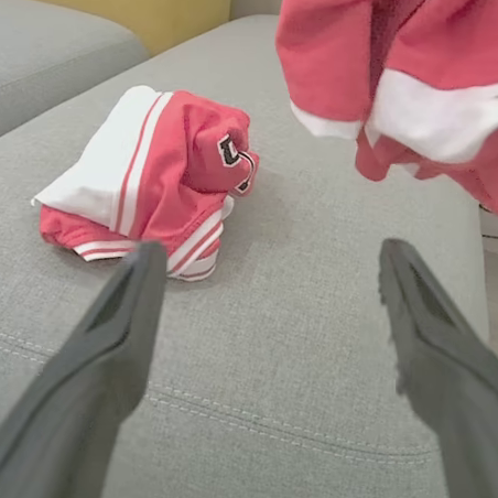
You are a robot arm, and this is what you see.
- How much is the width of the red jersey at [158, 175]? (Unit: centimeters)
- 12.1cm
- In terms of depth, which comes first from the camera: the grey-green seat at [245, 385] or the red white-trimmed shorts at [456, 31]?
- the red white-trimmed shorts
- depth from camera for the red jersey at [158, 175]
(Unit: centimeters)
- 37.8cm
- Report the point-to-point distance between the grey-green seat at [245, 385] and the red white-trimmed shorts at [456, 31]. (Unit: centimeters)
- 25.4cm
